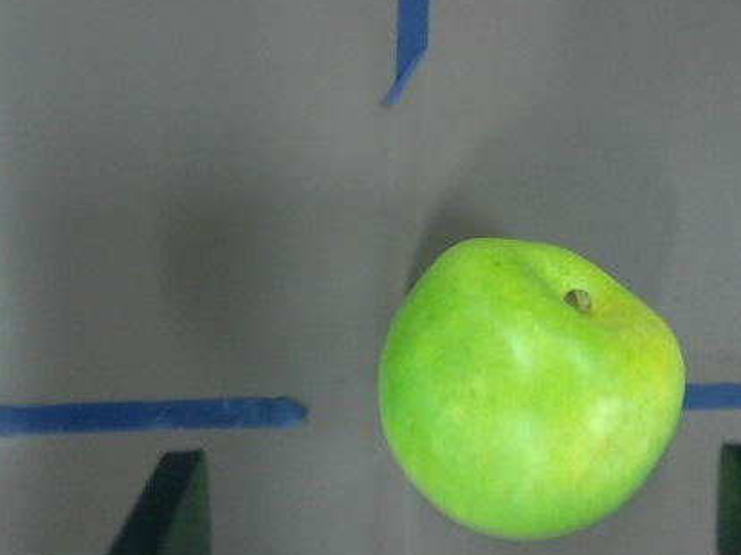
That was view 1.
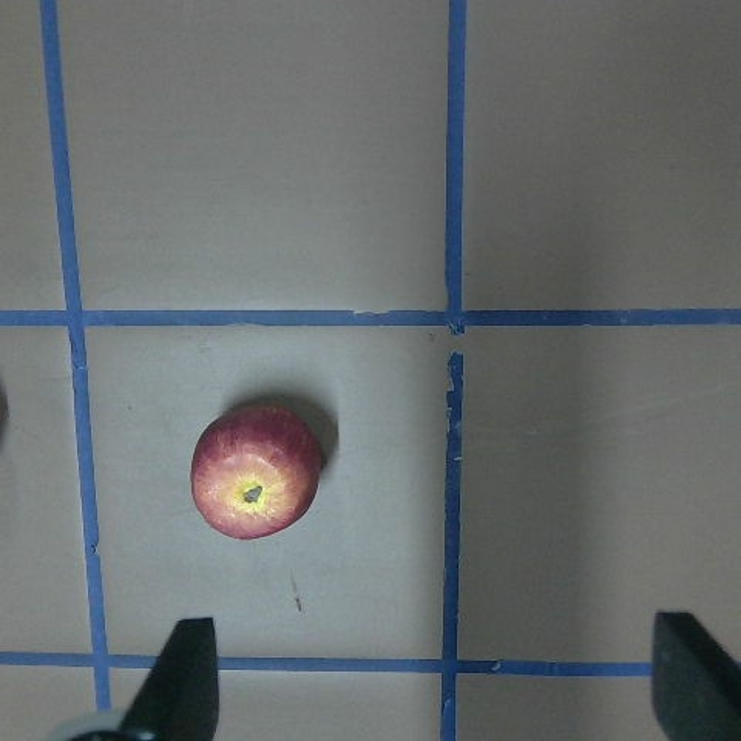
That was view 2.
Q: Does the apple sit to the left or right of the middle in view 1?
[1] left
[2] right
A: 2
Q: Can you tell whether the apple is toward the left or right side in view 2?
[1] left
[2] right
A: 1
